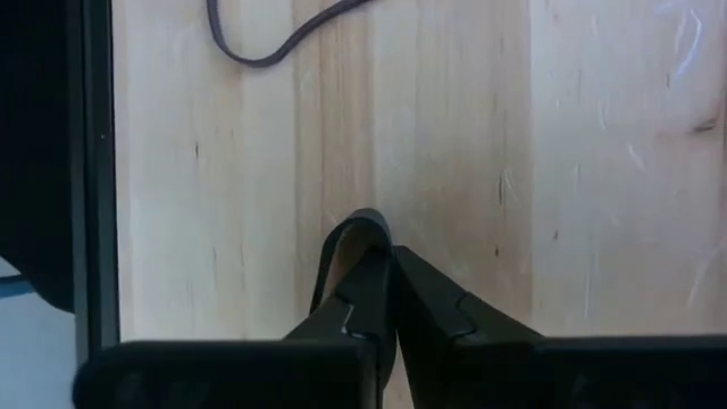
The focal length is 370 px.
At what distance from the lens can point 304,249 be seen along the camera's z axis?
11.7 cm

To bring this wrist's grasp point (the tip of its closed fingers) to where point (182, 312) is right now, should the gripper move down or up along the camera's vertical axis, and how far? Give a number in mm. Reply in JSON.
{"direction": "down", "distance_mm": 20}

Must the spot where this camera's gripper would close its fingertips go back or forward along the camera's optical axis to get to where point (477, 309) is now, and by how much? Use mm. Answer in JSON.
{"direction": "back", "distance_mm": 40}

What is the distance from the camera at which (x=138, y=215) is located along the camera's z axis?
13.2 cm

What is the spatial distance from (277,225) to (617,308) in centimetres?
9.9

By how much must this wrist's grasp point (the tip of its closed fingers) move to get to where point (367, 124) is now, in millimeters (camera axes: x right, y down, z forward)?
(-9, -42, 2)

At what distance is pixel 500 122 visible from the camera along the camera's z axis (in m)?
0.102

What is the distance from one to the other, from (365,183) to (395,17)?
0.050 meters

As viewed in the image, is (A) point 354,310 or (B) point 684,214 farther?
(B) point 684,214

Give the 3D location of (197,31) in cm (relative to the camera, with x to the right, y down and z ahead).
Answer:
(-5.6, -5.8, 12.4)

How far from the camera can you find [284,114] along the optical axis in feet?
0.385

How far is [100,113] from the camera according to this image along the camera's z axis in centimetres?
13.3

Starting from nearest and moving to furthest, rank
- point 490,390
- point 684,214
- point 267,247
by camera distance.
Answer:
point 490,390 < point 684,214 < point 267,247

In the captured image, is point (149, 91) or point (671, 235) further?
point (149, 91)

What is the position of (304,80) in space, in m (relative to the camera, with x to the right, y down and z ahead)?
(-0.018, -0.038, 0.116)

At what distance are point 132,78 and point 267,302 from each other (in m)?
0.093

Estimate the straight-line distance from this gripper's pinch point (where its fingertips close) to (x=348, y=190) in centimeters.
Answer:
2.7

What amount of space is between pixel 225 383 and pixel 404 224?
0.079m

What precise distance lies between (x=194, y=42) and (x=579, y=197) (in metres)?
0.129

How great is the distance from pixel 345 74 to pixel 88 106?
0.096 m

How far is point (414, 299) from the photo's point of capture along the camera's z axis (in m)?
0.082

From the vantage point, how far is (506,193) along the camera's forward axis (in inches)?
4.01

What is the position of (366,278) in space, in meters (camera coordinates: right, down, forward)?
(0.001, 0.017, 0.081)

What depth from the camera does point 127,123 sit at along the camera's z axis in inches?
5.20

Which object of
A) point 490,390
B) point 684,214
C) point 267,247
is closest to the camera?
point 490,390

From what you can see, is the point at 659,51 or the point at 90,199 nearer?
the point at 659,51

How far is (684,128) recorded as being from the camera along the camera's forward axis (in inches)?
3.60
